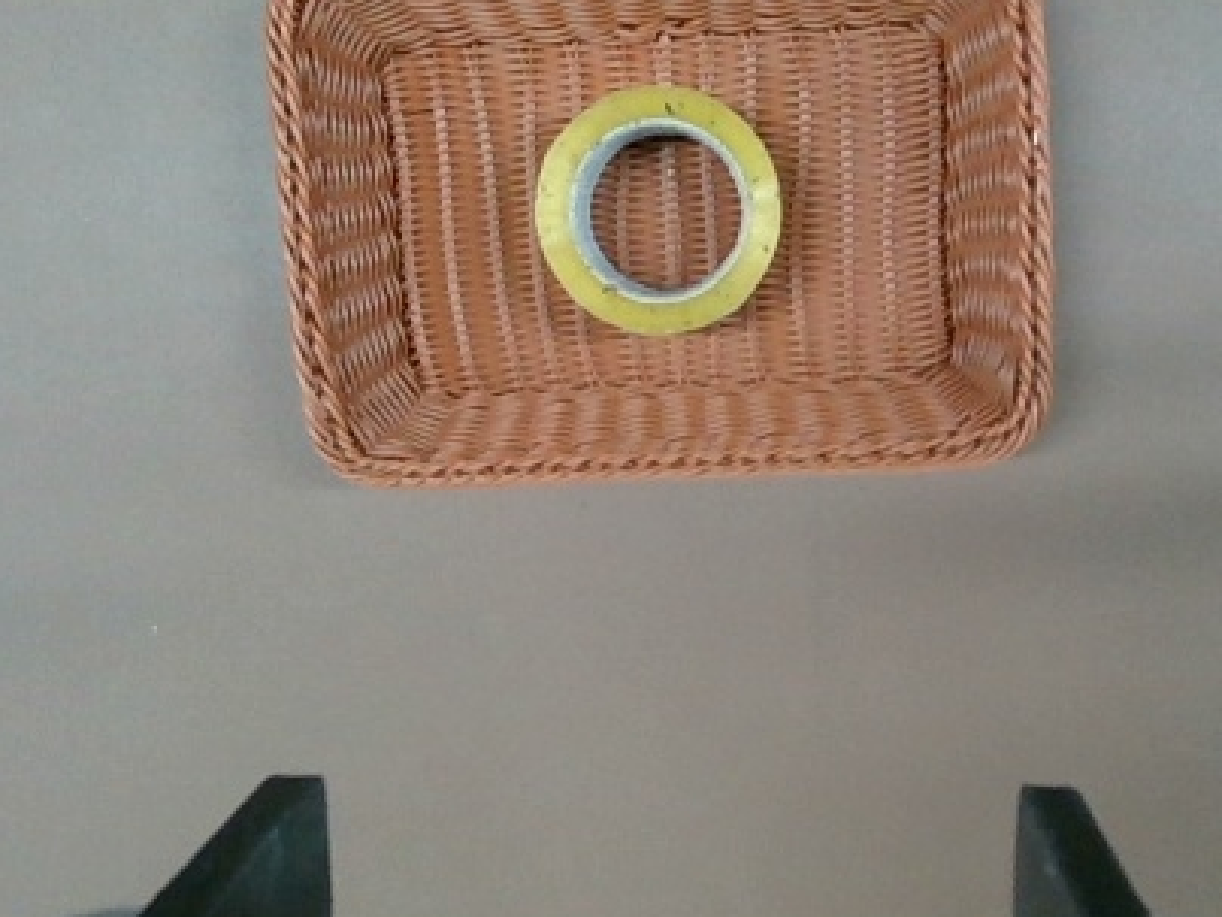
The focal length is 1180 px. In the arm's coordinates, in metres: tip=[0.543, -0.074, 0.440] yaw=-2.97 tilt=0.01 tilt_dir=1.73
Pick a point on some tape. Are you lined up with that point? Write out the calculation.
Tape: pixel (639, 113)
Going straight down, the gripper lands at: (726, 460)
Error right in the image: about -0.037 m
Error up in the image: about 0.160 m
Image right, in the arm's axes = (cos(yaw), sin(yaw)) = (cos(-2.97), sin(-2.97)) = (-0.985, -0.171)
Image up, in the arm's axes = (-sin(yaw), cos(yaw)) = (0.171, -0.985)
Move = error right * image right + error up * image up = -0.037 * (-0.985, -0.171) + 0.160 * (0.171, -0.985) = (0.064, -0.151) m
Goal = tip + move = (0.543, -0.074) + (0.064, -0.151) = (0.607, -0.225) m
Length of the move = sqrt(0.064^2 + (-0.151)^2) = 0.164 m
Lined up (within 0.02 m)? 0.164 >= 0.02, so no
